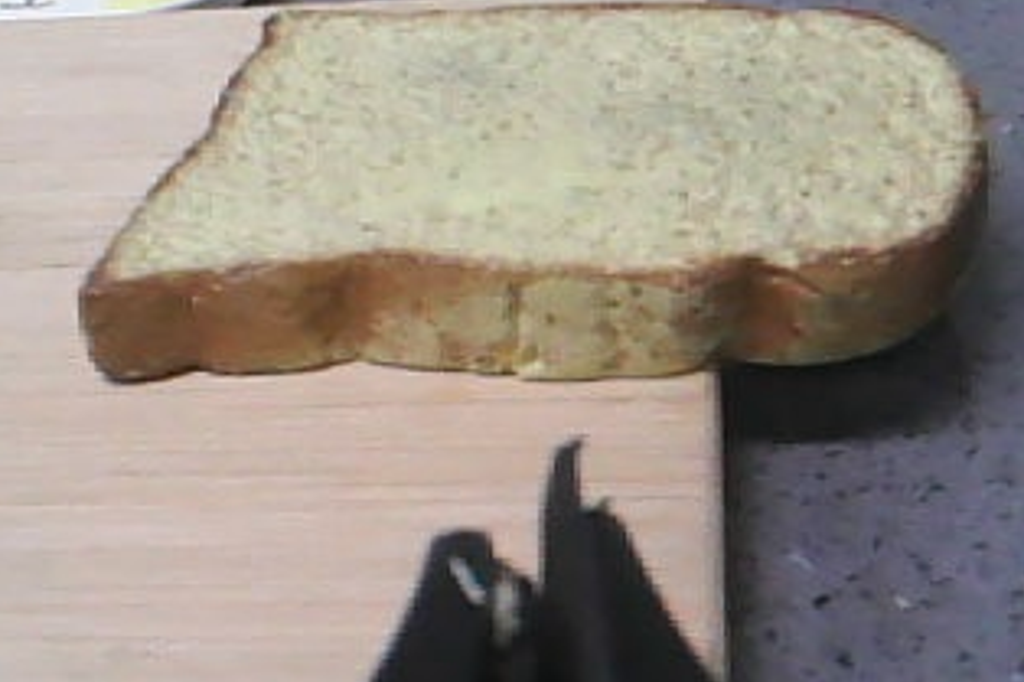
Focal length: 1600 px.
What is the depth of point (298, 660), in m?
0.197
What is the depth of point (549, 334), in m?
0.245
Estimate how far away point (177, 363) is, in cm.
25.6
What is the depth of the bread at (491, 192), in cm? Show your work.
Physical span ≈ 13.8 cm
Endpoints: (148, 192), (983, 192)
Apparent span = 983 − 148 = 835 px
Distance from the camera = focal length × physical span / apparent span = 1600 × 13.8 / 835 = 26.4 cm
